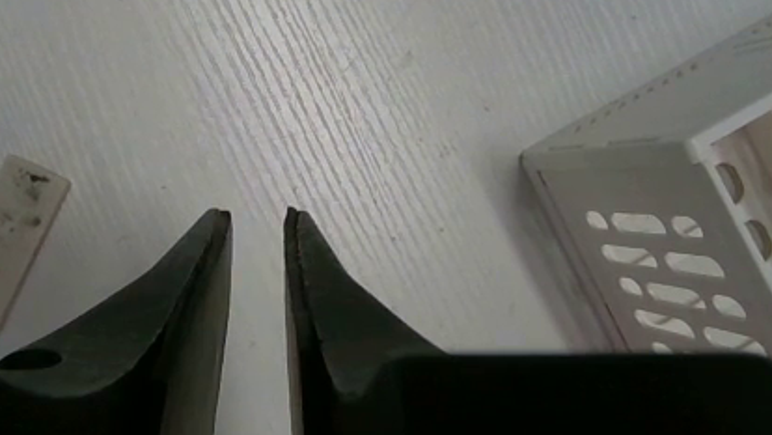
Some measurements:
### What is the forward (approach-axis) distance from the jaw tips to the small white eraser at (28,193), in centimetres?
It's 5.2 centimetres.

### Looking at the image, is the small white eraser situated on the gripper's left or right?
Left for the small white eraser.

